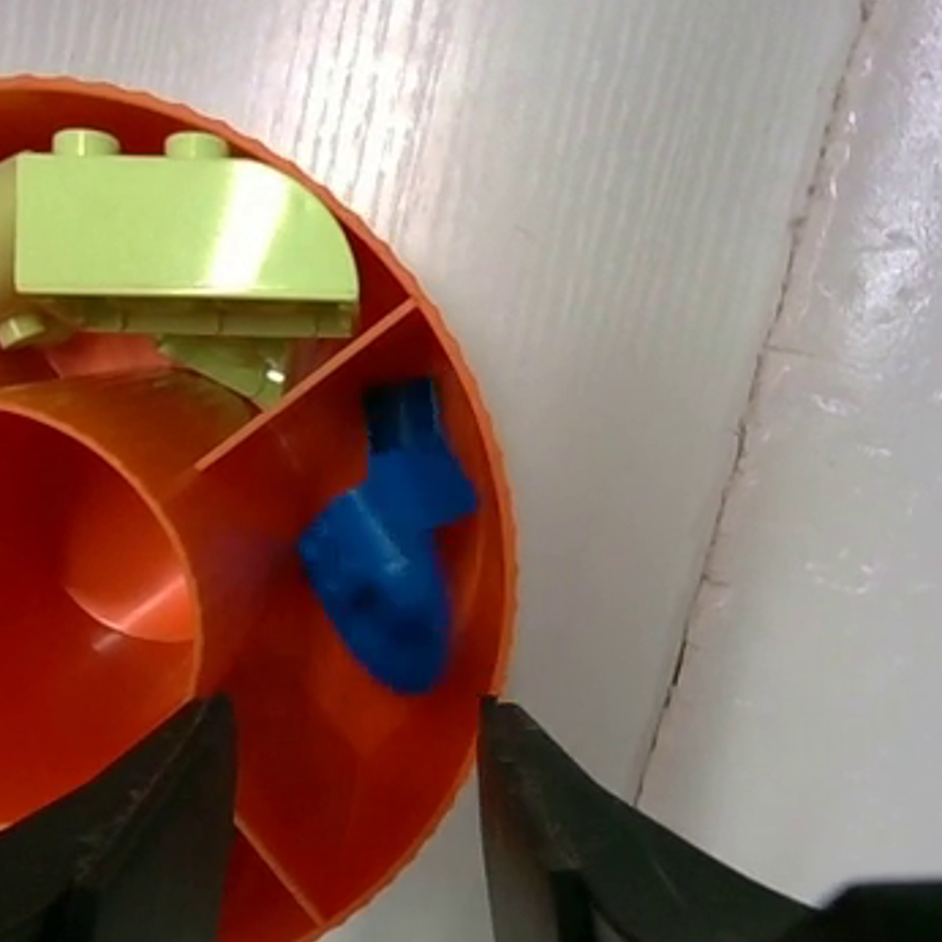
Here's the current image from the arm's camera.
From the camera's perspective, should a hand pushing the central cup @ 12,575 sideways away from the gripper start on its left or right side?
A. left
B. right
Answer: B
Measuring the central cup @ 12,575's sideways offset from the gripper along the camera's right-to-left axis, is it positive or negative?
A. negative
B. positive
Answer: B
